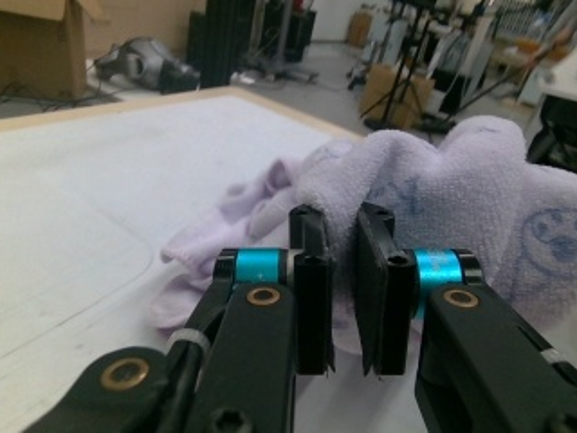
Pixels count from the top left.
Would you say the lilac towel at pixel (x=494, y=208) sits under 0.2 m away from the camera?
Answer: Yes.
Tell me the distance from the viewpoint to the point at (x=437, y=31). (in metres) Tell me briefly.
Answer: It's 3.616 m away.
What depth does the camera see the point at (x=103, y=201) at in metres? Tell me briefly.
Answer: It's 0.299 m away.
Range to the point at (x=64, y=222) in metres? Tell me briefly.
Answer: I'd say 0.268 m.
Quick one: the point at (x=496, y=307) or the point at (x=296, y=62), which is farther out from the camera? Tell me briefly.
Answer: The more distant is the point at (x=296, y=62).
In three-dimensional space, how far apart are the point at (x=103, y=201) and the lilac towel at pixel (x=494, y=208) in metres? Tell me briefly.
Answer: Somewhere around 0.275 m.
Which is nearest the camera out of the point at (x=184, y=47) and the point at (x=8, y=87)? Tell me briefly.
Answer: The point at (x=8, y=87) is the nearer one.
